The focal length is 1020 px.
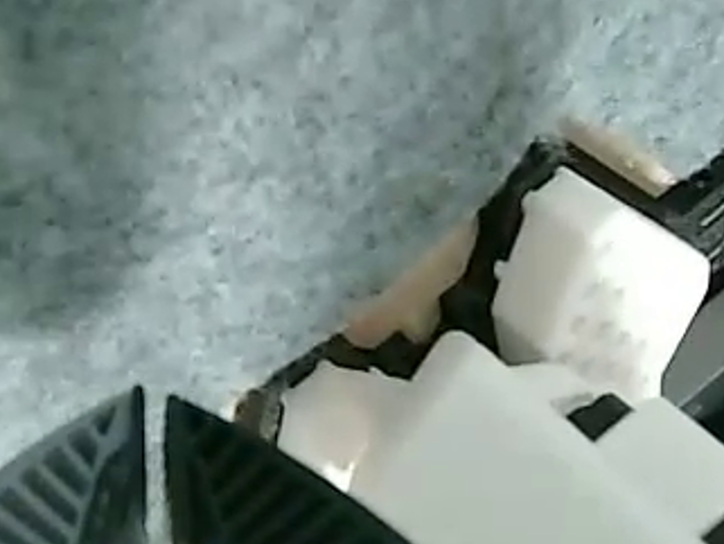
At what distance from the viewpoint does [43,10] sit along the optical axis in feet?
0.33

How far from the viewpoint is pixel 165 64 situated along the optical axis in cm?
11.6

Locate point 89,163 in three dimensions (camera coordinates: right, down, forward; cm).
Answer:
(-3.2, -1.3, 11.8)

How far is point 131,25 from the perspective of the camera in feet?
0.36

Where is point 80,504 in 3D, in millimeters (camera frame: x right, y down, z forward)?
(-30, 25, 109)

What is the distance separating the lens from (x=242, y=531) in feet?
0.35

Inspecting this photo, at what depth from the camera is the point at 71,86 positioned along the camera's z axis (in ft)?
0.36

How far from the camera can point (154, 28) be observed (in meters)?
0.11

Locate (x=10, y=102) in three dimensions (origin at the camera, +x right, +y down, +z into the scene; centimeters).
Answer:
(-3.7, -1.8, 10.5)

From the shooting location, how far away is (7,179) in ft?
0.37

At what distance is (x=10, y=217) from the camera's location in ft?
0.38

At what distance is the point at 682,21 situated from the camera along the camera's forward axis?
0.20 meters
